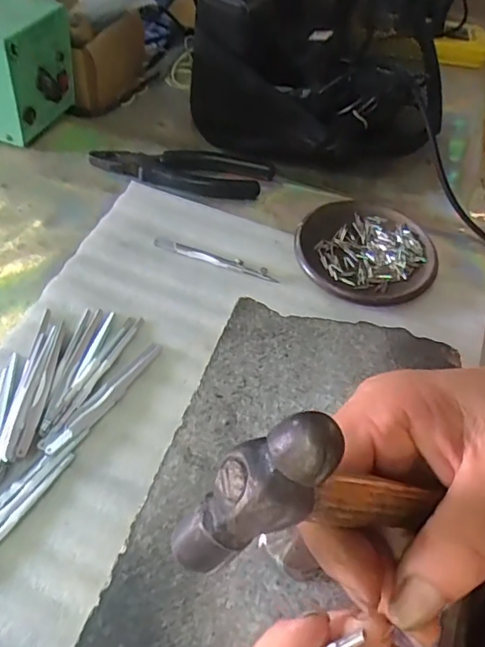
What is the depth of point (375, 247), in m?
0.424
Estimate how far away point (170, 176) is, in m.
0.475
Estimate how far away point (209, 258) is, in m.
0.423
